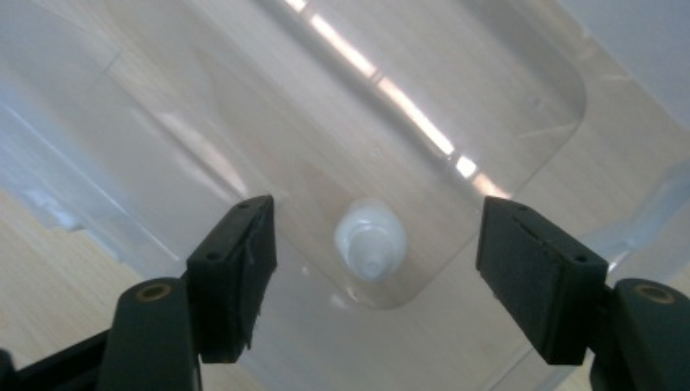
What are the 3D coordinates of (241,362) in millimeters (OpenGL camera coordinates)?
(-61, -99, -208)

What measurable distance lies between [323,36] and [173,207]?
0.13 m

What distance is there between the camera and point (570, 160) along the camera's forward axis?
194 mm

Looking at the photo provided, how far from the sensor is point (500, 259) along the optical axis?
94 millimetres

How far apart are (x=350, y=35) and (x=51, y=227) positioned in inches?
8.03

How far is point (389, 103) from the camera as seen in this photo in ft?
0.63

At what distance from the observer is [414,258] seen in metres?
0.20

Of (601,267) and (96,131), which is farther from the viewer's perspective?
(96,131)

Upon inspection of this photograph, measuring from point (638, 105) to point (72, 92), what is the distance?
1.024ft

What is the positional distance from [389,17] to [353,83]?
1.56 inches

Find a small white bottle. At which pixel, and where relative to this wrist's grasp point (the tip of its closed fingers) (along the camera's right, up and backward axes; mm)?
(370, 240), offset (6, -19, -87)

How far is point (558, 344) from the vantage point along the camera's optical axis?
0.236ft

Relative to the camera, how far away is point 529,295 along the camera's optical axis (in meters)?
0.08

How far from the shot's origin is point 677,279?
0.655ft

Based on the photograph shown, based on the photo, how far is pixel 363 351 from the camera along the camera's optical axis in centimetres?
20.6

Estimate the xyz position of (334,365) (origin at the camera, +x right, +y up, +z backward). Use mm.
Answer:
(-6, -100, -207)

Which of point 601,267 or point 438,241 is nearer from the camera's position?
point 601,267
